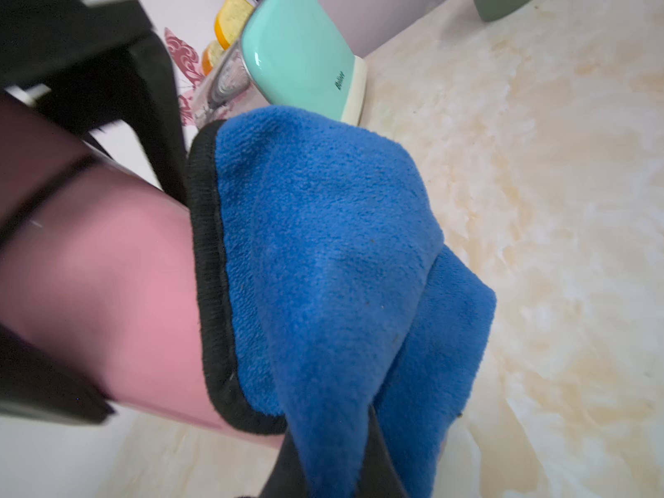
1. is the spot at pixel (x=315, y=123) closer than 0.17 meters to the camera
Yes.
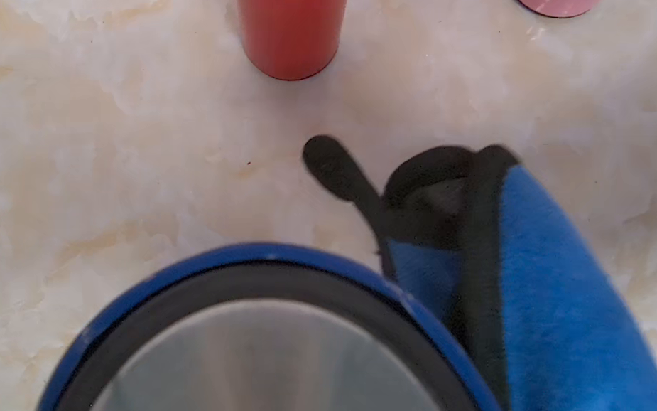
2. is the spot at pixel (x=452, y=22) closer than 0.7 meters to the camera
Yes.
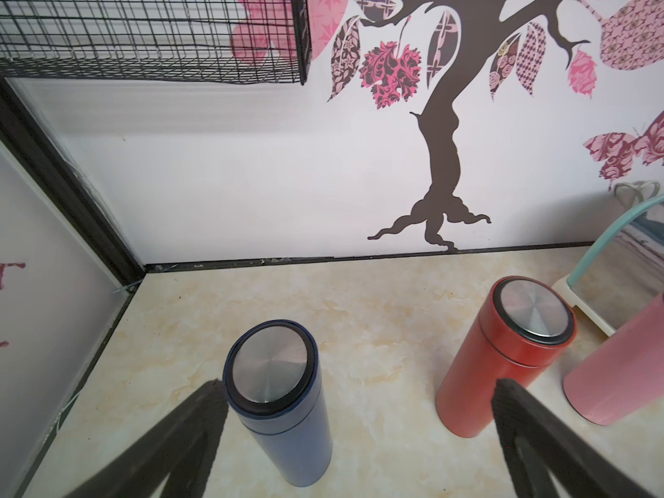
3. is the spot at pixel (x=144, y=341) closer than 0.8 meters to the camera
Yes.
